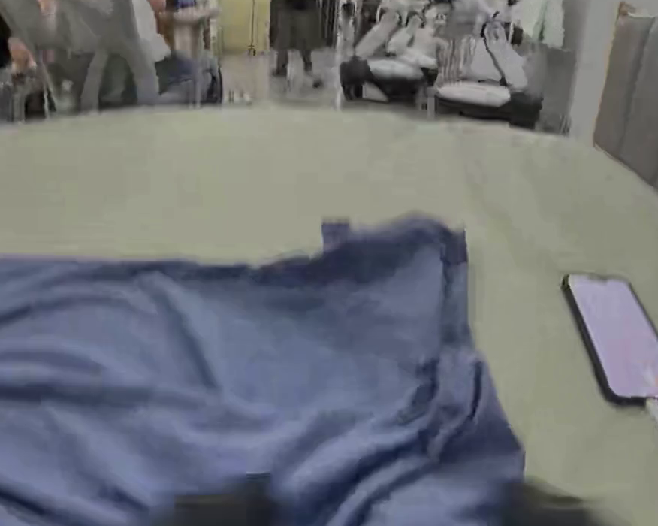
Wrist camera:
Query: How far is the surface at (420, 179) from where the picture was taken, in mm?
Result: The camera is 599 mm from the surface at (420, 179).
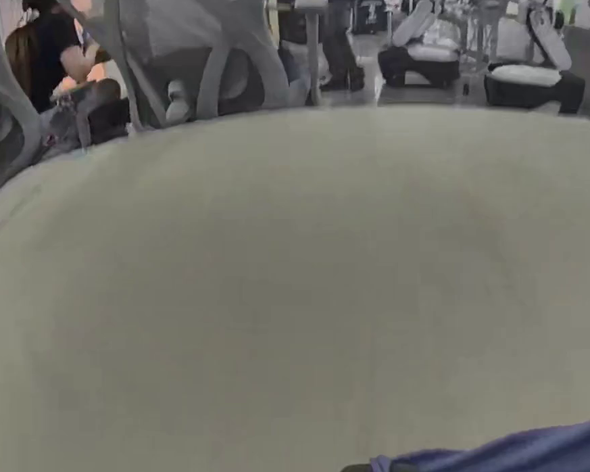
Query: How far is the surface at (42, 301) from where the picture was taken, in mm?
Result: The camera is 366 mm from the surface at (42, 301).
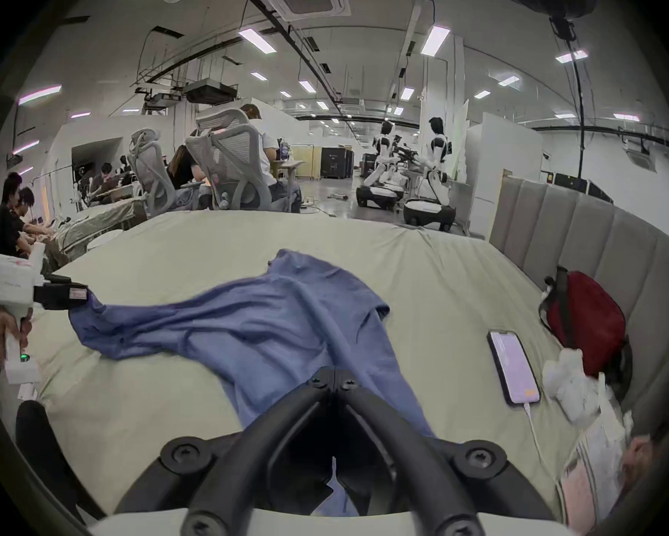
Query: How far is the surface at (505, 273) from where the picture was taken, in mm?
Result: The camera is 563 mm from the surface at (505, 273).
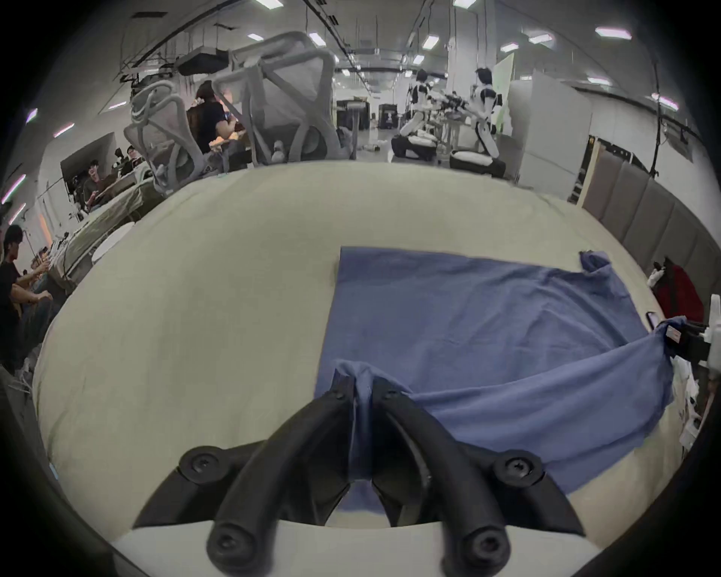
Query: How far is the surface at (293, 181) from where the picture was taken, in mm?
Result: The camera is 530 mm from the surface at (293, 181).
